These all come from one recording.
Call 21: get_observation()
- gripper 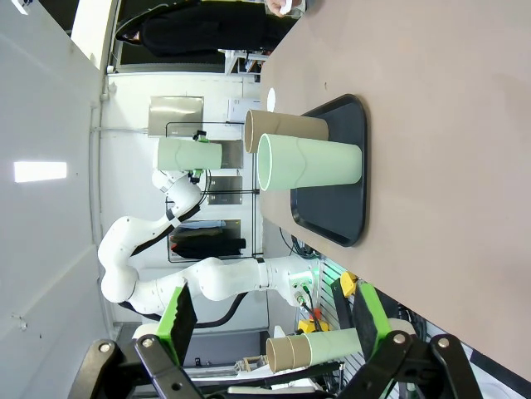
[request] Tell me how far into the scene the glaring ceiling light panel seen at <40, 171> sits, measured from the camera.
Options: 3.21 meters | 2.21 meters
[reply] 2.21 meters
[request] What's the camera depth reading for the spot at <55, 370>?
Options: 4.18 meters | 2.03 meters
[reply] 2.03 meters
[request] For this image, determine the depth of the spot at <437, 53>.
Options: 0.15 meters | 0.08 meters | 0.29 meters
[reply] 0.29 meters
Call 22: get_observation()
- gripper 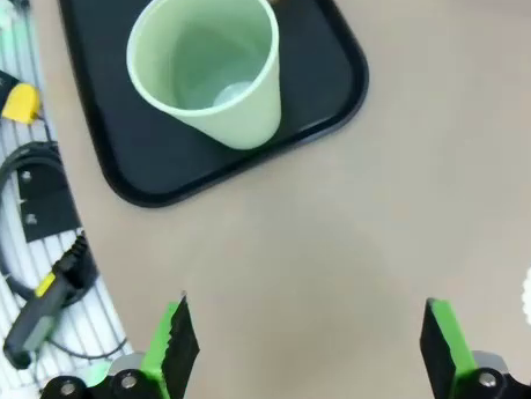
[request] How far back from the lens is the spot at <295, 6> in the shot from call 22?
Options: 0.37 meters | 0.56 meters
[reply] 0.37 meters
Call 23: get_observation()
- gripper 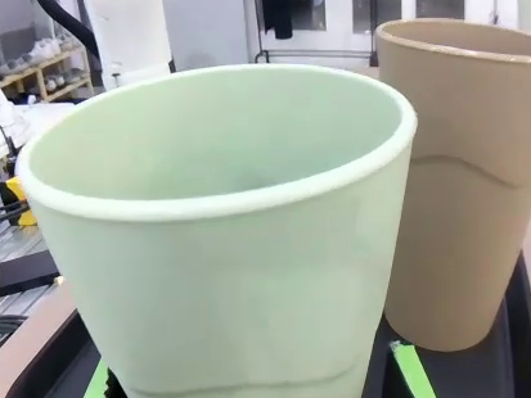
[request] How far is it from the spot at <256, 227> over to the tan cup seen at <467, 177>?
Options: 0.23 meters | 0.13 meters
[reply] 0.13 meters
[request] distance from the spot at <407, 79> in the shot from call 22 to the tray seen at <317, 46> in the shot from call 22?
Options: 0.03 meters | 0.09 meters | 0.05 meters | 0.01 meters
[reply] 0.09 meters
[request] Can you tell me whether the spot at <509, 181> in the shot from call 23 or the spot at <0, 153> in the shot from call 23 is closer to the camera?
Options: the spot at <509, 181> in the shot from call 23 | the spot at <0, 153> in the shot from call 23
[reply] the spot at <509, 181> in the shot from call 23
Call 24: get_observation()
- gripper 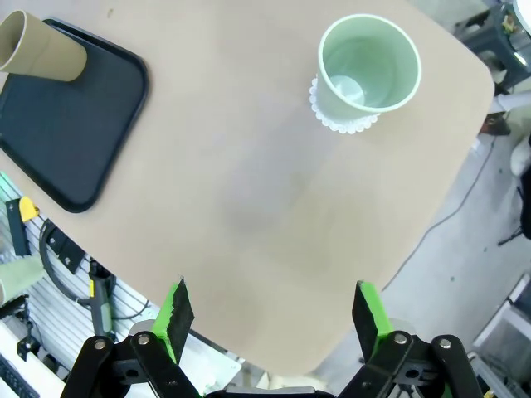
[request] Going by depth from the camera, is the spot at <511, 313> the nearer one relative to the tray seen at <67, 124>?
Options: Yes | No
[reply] No
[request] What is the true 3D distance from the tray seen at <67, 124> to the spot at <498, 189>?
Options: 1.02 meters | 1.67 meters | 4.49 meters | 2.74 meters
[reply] 1.67 meters
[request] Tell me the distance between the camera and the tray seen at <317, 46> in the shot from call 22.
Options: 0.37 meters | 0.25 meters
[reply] 0.37 meters
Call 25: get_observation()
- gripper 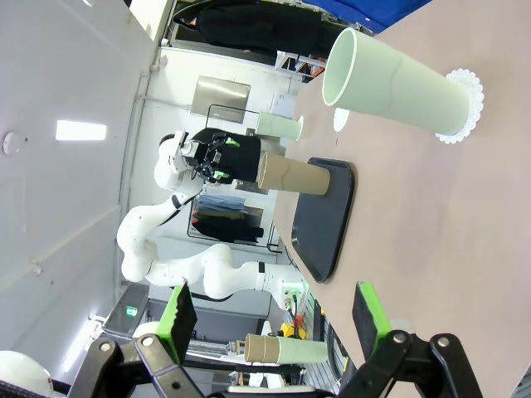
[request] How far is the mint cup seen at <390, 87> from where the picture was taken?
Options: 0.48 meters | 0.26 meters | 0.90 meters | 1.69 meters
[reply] 0.26 meters
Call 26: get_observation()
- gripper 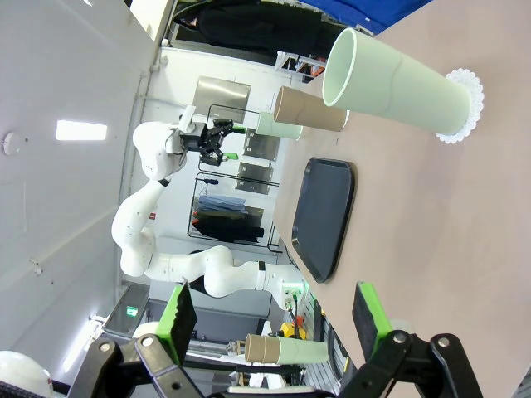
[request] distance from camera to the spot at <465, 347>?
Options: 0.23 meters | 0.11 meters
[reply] 0.23 meters
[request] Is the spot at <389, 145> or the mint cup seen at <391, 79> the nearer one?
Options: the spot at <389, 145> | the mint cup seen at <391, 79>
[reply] the mint cup seen at <391, 79>
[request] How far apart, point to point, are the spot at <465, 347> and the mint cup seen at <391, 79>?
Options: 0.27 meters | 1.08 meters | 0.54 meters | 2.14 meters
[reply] 0.27 meters
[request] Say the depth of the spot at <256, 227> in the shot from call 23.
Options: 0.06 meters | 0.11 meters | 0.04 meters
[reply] 0.06 meters
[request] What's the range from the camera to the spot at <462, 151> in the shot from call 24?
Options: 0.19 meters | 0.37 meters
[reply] 0.37 meters
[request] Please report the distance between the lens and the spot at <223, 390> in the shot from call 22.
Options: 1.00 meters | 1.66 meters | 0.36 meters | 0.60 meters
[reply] 0.36 meters
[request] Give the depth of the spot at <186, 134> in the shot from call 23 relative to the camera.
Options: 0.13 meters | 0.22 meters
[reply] 0.13 meters
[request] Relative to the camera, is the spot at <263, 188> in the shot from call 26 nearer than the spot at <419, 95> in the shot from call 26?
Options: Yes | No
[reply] No
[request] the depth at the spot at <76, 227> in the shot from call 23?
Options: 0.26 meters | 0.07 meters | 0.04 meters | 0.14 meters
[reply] 0.07 meters
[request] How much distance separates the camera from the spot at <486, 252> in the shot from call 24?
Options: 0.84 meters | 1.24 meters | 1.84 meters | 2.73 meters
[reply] 1.24 meters
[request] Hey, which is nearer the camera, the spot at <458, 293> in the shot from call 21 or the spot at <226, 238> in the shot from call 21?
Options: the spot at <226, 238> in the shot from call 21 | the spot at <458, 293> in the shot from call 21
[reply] the spot at <458, 293> in the shot from call 21
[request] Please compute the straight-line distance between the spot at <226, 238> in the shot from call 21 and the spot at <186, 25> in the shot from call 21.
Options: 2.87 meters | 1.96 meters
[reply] 2.87 meters
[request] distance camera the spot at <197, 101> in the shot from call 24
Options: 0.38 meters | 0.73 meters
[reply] 0.38 meters
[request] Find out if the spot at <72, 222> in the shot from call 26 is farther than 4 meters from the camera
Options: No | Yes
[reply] No
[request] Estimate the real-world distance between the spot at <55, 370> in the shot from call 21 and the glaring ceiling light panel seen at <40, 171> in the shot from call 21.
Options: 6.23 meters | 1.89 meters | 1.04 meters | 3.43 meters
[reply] 1.89 meters
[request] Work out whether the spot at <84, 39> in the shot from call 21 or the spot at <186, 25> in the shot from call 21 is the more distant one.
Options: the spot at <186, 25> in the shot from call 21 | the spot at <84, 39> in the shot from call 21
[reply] the spot at <84, 39> in the shot from call 21
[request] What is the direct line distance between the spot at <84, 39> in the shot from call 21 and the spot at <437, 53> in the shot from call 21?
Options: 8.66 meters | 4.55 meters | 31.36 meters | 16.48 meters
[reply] 4.55 meters
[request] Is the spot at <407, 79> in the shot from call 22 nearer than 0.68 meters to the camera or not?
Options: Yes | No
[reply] Yes
